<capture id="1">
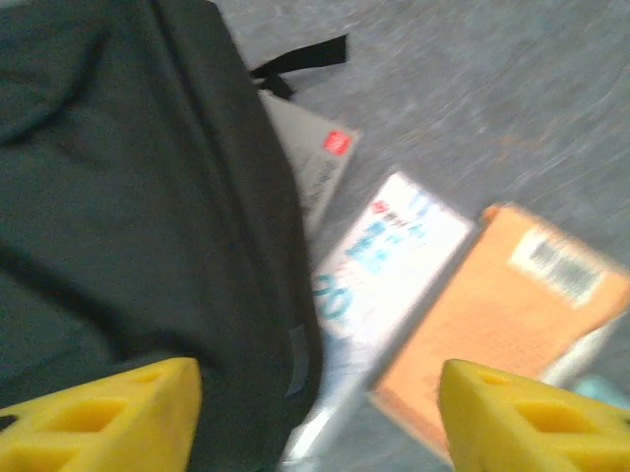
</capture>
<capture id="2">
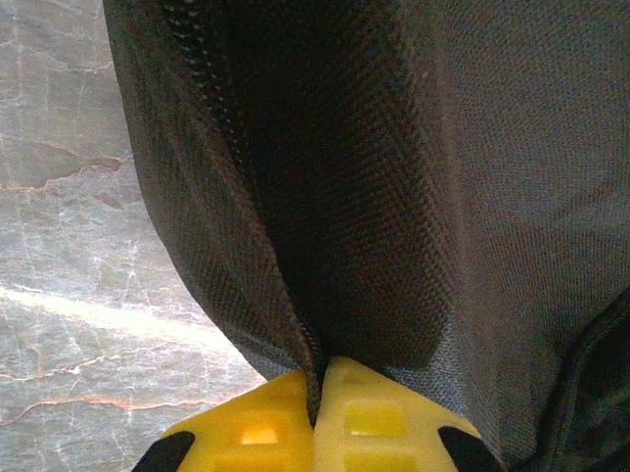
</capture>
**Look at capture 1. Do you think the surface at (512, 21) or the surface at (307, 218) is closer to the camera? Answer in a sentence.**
Between the surface at (512, 21) and the surface at (307, 218), the one more in the foreground is the surface at (307, 218).

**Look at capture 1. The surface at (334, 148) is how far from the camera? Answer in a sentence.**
The camera sees the surface at (334, 148) at a depth of 0.281 metres.

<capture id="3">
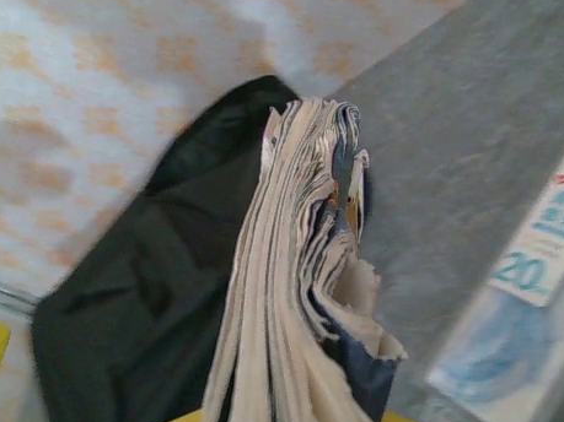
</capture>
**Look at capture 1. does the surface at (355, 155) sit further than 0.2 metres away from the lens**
yes

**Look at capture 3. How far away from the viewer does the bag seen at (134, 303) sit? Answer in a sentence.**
Judging by eye, the bag seen at (134, 303) is 0.463 metres from the camera.

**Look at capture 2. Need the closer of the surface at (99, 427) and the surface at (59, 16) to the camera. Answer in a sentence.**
In the depth comparison of the surface at (99, 427) and the surface at (59, 16), the closer one is the surface at (59, 16).

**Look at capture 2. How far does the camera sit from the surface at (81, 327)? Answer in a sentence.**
The surface at (81, 327) appears at a camera distance of 0.160 metres.

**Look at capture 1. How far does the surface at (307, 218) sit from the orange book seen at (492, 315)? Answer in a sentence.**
The distance separating the orange book seen at (492, 315) and the surface at (307, 218) is roughly 0.147 metres.

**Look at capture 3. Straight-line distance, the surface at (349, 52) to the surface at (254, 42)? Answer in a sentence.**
Going straight from the surface at (349, 52) to the surface at (254, 42) covers 0.115 metres.

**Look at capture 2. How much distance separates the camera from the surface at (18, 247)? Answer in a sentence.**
The z-distance from the camera to the surface at (18, 247) is 0.143 metres.

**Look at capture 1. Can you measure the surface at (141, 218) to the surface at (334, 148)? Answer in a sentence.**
A string stretched from the surface at (141, 218) to the surface at (334, 148) would measure 0.142 metres.

